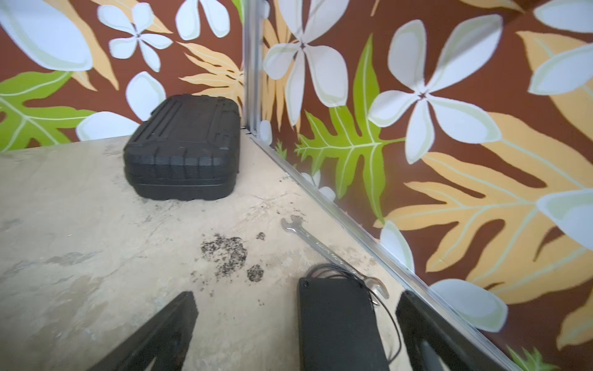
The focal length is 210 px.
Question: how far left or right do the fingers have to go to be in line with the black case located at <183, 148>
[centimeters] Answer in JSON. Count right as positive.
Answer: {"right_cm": -14.8}

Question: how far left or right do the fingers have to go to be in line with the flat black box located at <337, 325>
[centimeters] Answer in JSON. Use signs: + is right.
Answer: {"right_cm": 3.5}

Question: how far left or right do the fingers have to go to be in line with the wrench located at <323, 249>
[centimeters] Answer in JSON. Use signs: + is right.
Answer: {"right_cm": 3.4}

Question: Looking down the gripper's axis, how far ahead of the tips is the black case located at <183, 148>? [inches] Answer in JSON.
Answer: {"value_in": 7.8}

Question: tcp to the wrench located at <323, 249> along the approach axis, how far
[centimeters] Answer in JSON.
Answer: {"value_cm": 14.1}

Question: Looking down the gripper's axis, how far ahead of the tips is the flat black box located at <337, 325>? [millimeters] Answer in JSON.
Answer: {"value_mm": 48}

